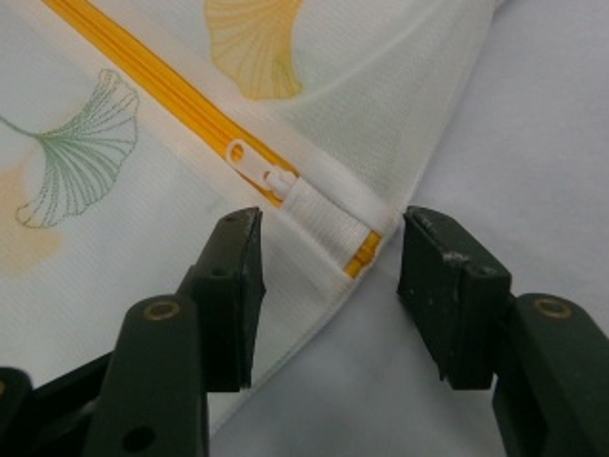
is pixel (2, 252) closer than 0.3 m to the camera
Yes.

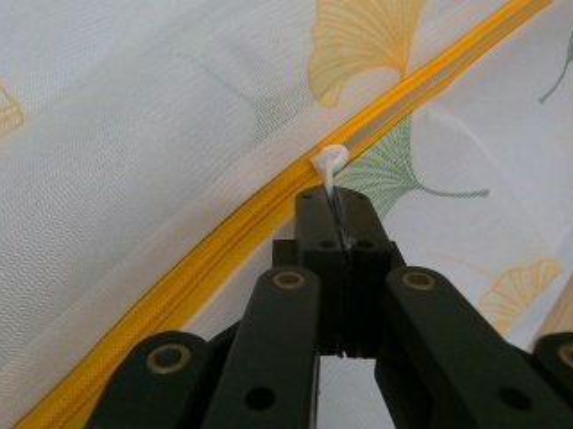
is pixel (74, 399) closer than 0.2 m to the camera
Yes.

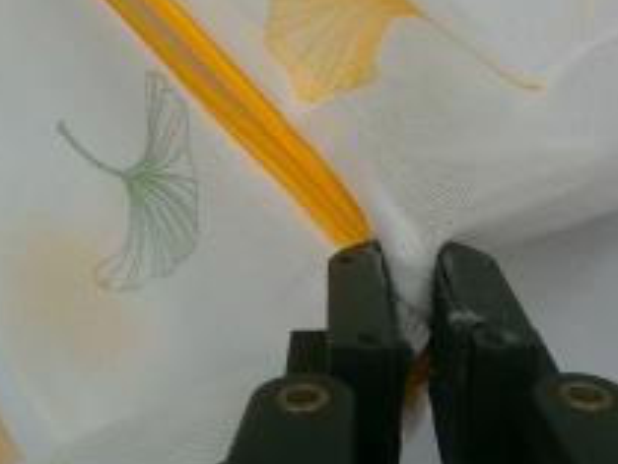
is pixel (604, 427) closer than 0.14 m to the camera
Yes.

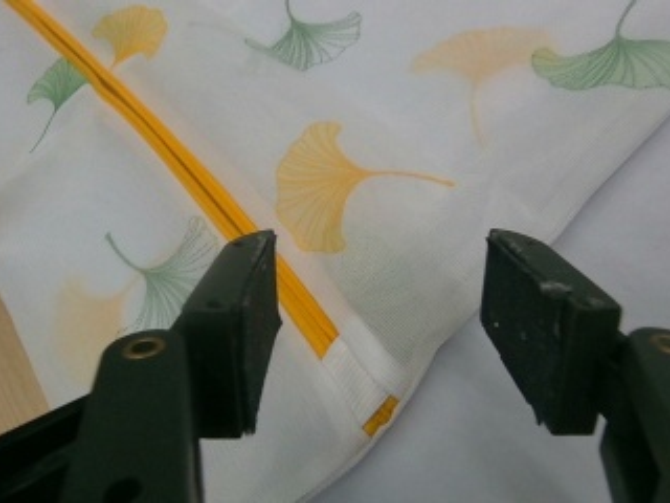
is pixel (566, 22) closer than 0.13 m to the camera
No.

